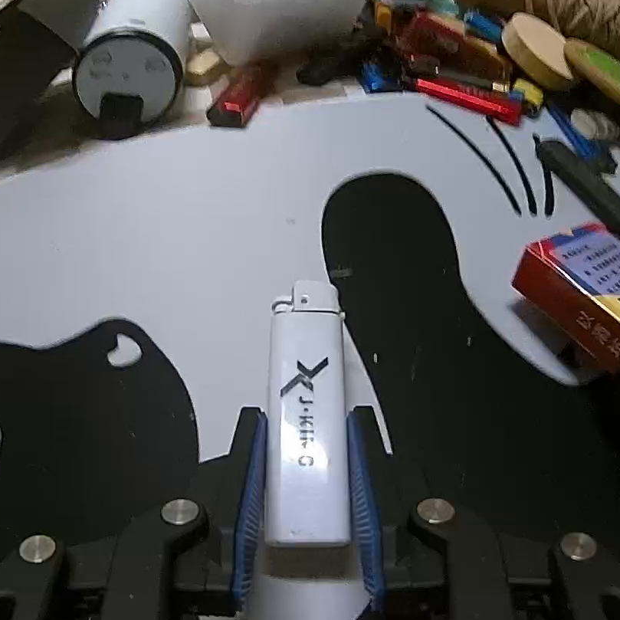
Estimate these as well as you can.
For the white lighter at 305,470, is its width over 4cm? -> No
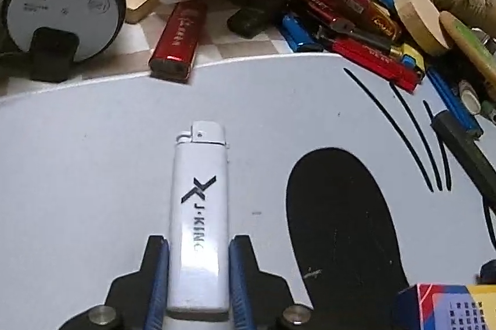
For the white plastic lighter at 197,289, is its width over 4cm? -> No
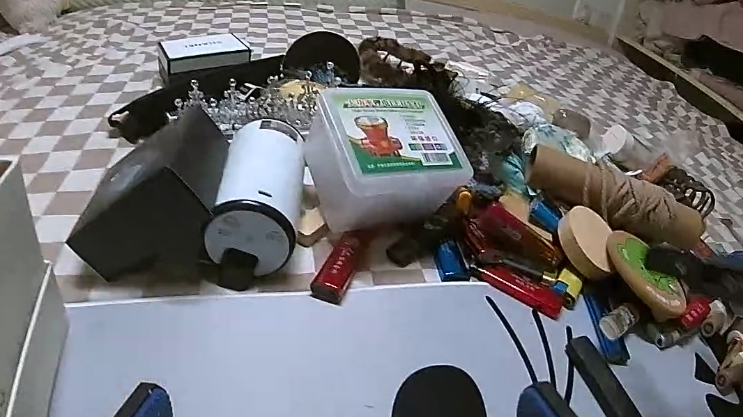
For the white cylinder at 258,208, is its width over 3cm? -> Yes
